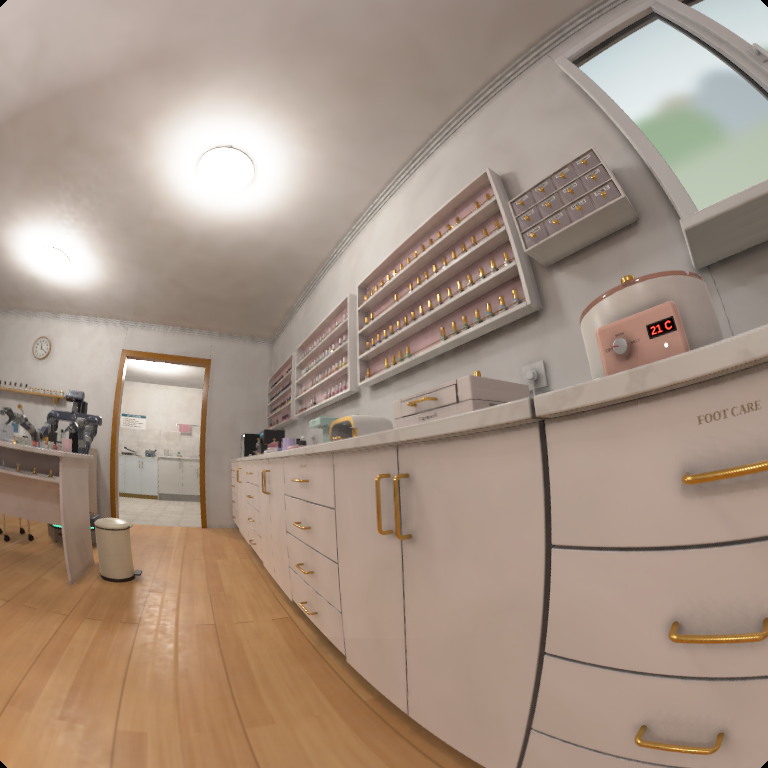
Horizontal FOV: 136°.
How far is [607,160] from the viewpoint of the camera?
2.264ft

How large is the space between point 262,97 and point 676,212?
70.97 inches

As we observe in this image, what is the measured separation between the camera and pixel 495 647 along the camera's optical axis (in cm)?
38.9

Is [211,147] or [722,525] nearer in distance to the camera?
[722,525]

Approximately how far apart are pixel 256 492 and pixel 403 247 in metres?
1.833

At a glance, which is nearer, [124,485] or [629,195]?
[629,195]

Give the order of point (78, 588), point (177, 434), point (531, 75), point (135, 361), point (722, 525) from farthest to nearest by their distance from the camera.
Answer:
point (177, 434), point (135, 361), point (78, 588), point (531, 75), point (722, 525)

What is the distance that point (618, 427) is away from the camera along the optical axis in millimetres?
311

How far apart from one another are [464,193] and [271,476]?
1.715 meters

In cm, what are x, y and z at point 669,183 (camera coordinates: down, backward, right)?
(-51.6, -48.5, 73.5)

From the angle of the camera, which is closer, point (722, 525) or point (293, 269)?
point (722, 525)

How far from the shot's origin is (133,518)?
305.3 cm

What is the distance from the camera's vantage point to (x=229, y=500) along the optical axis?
346.6cm

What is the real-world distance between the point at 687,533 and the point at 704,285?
393 mm

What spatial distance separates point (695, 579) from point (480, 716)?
1.559ft

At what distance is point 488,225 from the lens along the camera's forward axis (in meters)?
1.140

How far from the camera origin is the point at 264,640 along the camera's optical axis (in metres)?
1.010

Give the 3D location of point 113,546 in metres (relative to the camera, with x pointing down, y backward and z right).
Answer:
(0.963, -1.273, -1.603)

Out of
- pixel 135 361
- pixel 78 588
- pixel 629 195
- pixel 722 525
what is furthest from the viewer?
pixel 135 361

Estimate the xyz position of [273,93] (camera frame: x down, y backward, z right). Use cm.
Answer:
(-144.9, -108.8, -55.1)

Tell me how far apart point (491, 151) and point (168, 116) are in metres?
1.687

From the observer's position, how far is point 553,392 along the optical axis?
37.6 cm

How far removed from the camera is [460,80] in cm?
106.8
